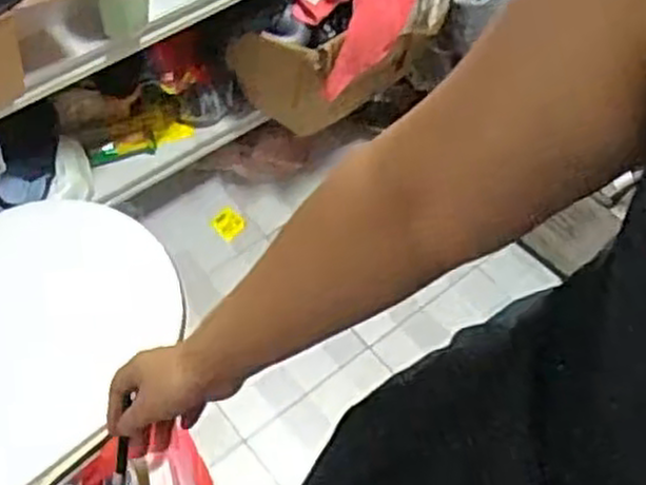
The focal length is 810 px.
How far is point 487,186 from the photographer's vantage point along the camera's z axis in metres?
0.388

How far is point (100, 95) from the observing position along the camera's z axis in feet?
4.223

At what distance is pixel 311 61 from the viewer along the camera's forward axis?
4.395 feet

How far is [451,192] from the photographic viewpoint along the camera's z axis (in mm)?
403

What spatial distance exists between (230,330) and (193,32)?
809 mm

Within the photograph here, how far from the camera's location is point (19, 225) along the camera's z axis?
3.555 ft

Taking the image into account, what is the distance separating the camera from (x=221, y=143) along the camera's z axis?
1.538 meters

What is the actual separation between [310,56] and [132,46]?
0.336m

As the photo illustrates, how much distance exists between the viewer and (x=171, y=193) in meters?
1.572

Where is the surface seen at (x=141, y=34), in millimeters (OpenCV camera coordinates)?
(-254, -292, 1090)

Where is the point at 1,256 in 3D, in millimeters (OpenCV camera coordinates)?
(-443, 21, 1064)

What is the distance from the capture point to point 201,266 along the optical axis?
5.199 ft

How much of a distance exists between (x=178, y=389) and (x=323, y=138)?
1094 mm

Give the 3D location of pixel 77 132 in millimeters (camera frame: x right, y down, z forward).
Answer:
(-420, -188, 1325)

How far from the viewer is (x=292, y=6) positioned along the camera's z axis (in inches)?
52.32

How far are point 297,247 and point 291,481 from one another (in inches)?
37.07
